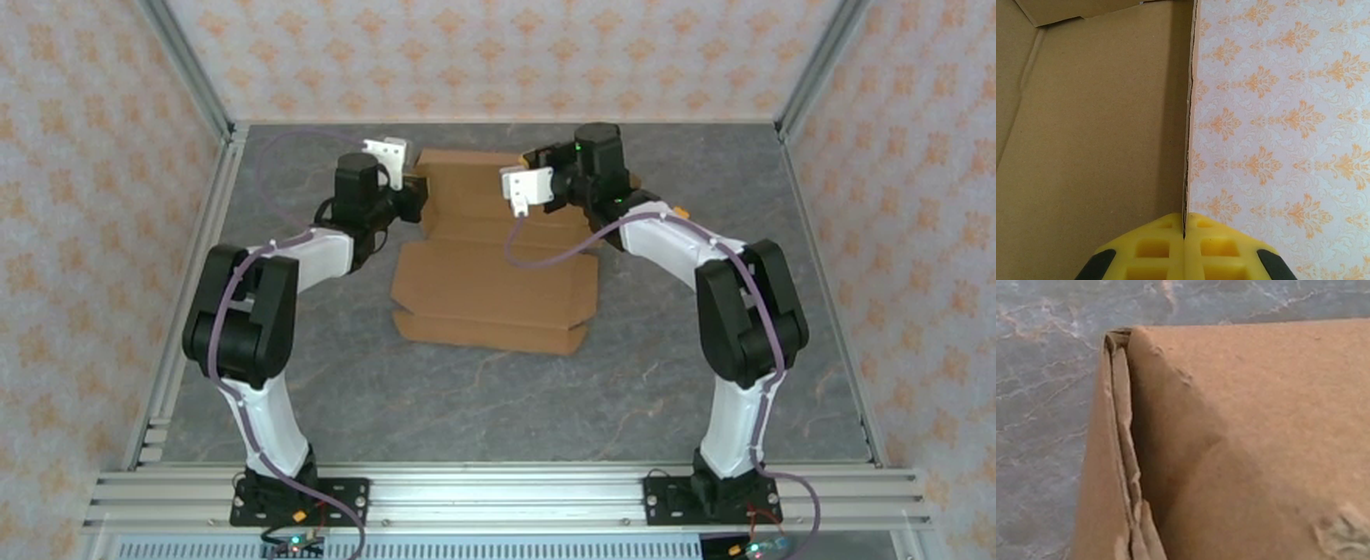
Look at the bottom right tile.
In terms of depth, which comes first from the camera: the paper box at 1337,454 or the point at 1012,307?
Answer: The closer one is the paper box at 1337,454.
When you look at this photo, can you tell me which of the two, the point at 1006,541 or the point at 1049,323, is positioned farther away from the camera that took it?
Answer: The point at 1049,323 is the more distant one.
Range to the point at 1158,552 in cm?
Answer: 6.9 cm from the camera.
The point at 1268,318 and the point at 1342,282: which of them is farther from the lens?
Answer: The point at 1342,282, I'd say.
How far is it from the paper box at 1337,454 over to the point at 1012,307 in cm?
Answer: About 27.0 cm.
